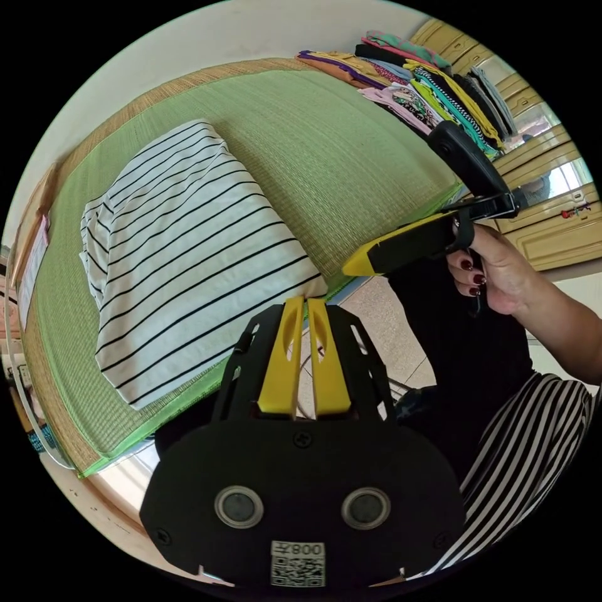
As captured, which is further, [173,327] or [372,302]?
[372,302]

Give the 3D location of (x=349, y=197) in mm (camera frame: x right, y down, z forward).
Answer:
(100, -231, 326)

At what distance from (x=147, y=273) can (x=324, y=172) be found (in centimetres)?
40.2

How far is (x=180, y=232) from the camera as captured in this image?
239 mm

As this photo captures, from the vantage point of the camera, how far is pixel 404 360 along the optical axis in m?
1.246

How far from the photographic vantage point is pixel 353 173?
34.0cm

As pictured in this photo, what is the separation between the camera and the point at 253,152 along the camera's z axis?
0.299 meters

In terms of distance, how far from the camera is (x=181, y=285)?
0.755ft

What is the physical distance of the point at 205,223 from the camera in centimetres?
24.5

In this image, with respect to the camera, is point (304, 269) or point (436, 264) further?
point (436, 264)

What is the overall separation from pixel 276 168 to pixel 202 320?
0.330m

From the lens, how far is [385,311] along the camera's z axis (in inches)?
48.19

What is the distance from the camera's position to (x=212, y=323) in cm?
22.8

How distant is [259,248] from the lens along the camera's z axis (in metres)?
0.248

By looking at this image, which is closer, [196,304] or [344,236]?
[196,304]

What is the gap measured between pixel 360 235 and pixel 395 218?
12.1 cm

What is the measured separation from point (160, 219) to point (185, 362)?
0.257 meters

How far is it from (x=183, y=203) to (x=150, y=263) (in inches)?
4.84

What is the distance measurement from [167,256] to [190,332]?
0.134m

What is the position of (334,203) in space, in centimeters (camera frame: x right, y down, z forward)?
(6.4, -20.5, 31.6)

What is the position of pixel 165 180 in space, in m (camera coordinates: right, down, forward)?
(-0.286, -0.260, 0.241)

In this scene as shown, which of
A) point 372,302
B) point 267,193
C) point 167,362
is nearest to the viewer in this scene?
point 167,362

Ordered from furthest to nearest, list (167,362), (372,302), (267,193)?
(372,302) → (267,193) → (167,362)
